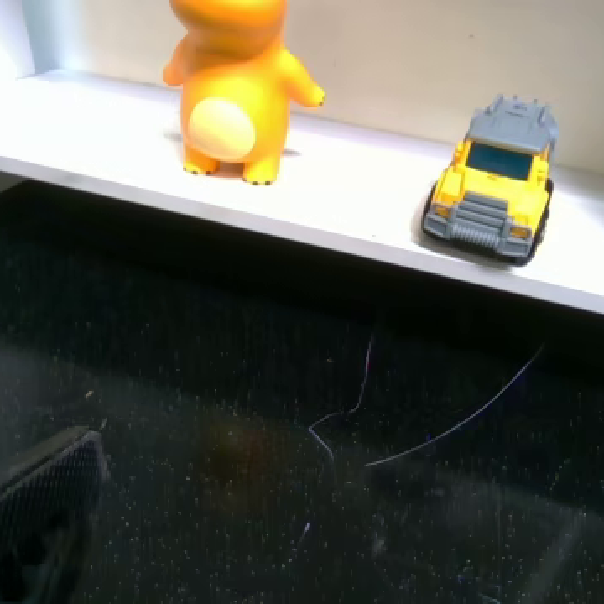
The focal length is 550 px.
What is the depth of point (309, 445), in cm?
29.3
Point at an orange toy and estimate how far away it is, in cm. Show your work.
Location: (240, 76)
Opposite edges: (183, 92), (324, 92)
Apparent span = 324 − 183 = 141 px
Actual span ≈ 8.4 cm
Distance = focal length × actual span / apparent span = 550 × 8.4 / 141 = 32.8 cm
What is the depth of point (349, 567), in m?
0.24
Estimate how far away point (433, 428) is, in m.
0.31
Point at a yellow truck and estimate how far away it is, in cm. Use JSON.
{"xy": [487, 207], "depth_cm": 27.2}
